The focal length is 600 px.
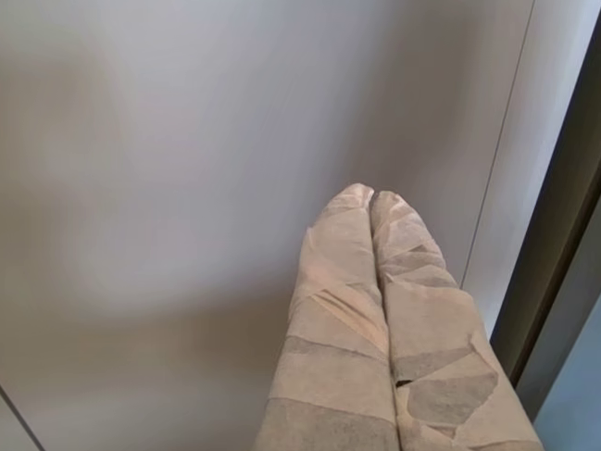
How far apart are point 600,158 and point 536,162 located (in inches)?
2.24

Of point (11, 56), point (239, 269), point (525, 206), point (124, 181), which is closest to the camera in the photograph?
point (11, 56)

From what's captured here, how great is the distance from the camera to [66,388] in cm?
55.2

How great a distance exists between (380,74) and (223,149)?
12.5cm

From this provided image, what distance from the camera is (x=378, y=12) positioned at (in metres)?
0.405

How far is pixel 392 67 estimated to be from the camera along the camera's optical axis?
43.7 cm

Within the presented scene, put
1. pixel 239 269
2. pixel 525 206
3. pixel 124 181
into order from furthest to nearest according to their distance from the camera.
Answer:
pixel 525 206 → pixel 239 269 → pixel 124 181

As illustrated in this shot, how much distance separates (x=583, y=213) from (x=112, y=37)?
47.4 centimetres

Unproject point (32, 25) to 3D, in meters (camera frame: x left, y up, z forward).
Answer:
(0.146, 0.109, 0.337)

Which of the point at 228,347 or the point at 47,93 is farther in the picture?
the point at 228,347

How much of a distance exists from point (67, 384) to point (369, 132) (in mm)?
349

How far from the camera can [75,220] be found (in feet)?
1.417

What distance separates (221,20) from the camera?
1.221 feet

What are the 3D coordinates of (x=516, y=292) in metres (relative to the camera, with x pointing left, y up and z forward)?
(-0.267, -0.083, 0.742)

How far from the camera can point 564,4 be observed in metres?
0.453

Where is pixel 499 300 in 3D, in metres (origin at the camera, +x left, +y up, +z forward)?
(-0.238, -0.090, 0.716)

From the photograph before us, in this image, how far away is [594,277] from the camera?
0.606 metres

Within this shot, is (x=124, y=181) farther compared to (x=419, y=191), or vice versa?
(x=419, y=191)

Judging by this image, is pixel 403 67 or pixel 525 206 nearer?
pixel 403 67

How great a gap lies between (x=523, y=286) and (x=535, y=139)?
0.244 metres

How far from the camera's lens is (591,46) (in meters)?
0.522

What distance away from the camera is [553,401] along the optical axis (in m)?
0.763

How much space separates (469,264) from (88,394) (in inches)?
15.86
